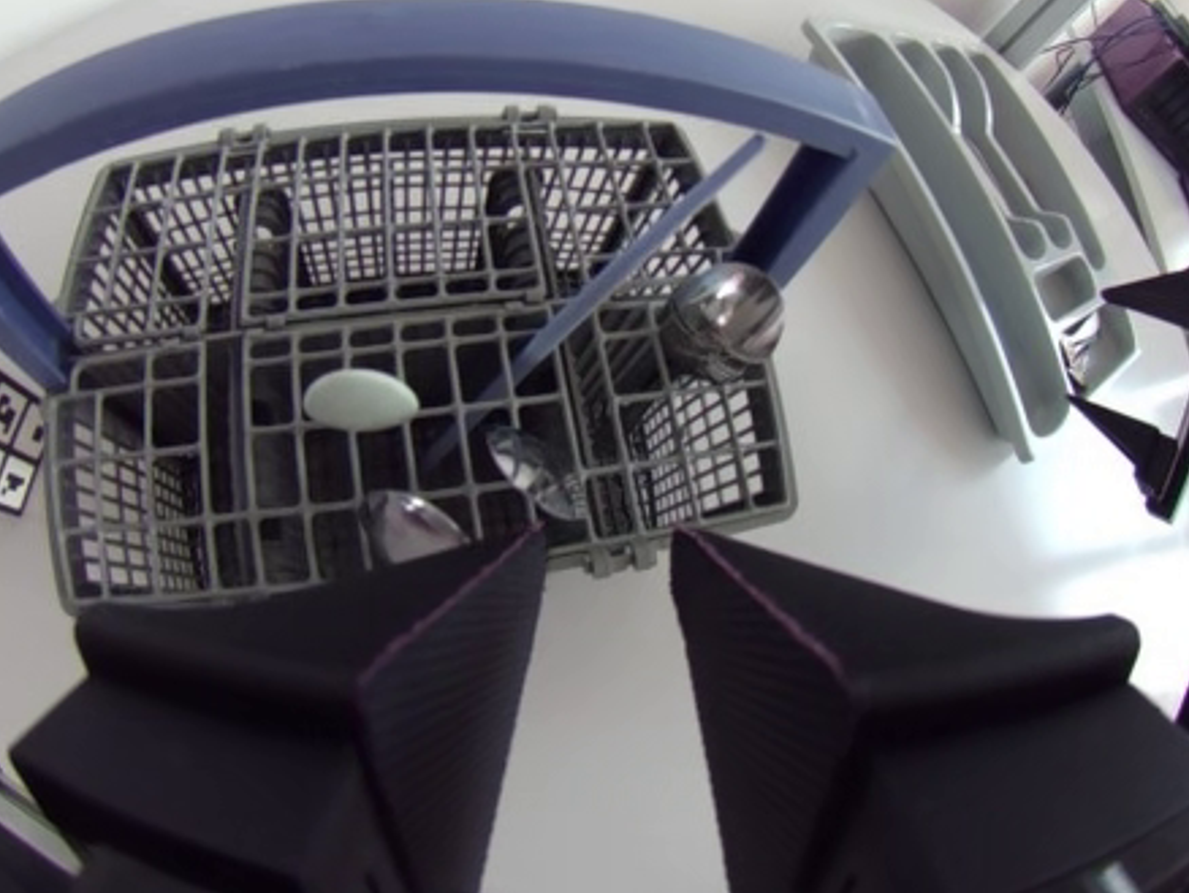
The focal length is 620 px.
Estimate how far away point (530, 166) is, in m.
0.192
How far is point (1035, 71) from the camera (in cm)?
98.1
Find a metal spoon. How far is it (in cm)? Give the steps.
Position in the image: (530, 462)
Edges: (497, 430), (583, 517)
Span in the image = √((583 − 497)² + (517 − 430)²) = 122 px
True span ≈ 3.1 cm
Distance = focal length × true span / span in the image = 620 × 3.1 / 122 = 15.8 cm
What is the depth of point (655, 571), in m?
0.278
